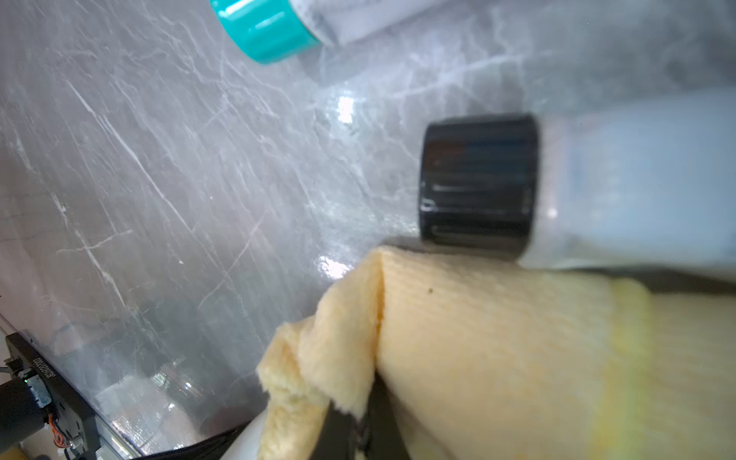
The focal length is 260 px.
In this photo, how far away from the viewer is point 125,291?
6.90 inches

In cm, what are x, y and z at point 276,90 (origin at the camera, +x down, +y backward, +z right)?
(-4.5, -9.1, -3.0)

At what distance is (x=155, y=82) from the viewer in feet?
0.39

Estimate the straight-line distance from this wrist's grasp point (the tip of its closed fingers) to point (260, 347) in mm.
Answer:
57

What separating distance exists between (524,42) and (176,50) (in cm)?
12.9

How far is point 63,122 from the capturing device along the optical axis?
0.538 feet

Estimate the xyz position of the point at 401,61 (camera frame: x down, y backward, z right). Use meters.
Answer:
(-0.043, -0.072, 0.011)

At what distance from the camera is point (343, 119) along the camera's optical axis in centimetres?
8.3

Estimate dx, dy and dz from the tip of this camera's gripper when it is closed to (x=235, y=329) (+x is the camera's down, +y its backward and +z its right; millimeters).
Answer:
(-2, -35, -64)

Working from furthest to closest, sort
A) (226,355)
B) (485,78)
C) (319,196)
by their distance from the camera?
(226,355)
(319,196)
(485,78)

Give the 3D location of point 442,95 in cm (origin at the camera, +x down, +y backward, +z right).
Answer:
(-3.3, -6.9, 2.2)

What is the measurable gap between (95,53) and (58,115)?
67 mm

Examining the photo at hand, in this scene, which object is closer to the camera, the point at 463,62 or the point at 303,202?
the point at 463,62

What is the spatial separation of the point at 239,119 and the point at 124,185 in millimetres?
101

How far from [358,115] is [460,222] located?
0.163ft

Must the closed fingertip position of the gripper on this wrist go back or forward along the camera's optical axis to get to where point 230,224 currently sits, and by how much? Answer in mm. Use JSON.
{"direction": "forward", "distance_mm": 21}

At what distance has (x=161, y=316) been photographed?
0.16 m

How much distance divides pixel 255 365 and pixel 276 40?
0.13 meters

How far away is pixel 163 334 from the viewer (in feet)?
0.54

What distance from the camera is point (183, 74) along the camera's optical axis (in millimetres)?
110

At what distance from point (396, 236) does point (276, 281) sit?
2.31 inches

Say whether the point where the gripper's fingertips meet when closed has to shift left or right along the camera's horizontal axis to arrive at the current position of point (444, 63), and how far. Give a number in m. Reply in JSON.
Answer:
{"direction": "right", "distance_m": 0.021}

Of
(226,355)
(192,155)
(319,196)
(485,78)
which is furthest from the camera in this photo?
(226,355)

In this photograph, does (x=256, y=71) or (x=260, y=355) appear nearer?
(x=256, y=71)

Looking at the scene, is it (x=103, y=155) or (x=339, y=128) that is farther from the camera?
(x=103, y=155)

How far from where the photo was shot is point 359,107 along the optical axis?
8.0 centimetres

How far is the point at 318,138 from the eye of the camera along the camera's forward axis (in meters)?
0.09
